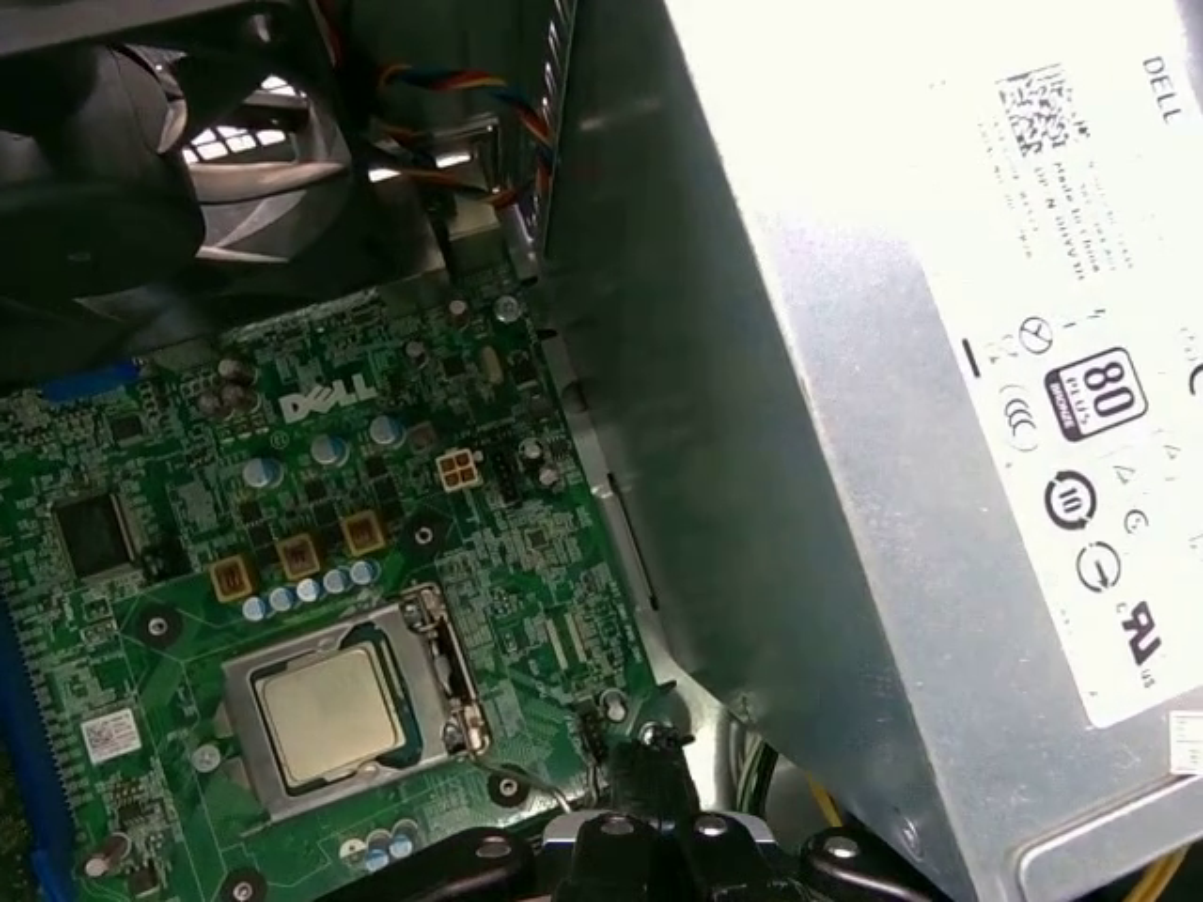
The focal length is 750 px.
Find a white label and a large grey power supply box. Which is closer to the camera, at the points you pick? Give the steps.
White label: pixel (109, 737), depth ≈ 20.0 cm
Large grey power supply box: pixel (874, 254), depth ≈ 8.5 cm
Compare the depths: 8.5 < 20.0
Answer: large grey power supply box
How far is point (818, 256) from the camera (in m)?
0.09
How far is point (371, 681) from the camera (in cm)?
20.4
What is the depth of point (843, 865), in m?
0.10
